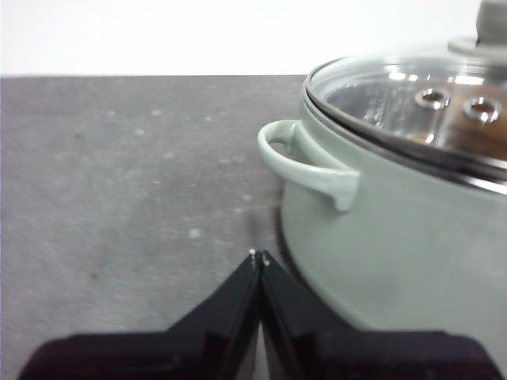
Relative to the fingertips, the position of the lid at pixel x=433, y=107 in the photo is higher.
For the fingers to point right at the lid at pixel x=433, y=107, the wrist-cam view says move up.
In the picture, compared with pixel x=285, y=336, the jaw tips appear higher.
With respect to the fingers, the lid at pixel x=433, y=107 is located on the right.
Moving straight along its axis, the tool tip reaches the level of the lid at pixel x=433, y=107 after 8.8 inches.
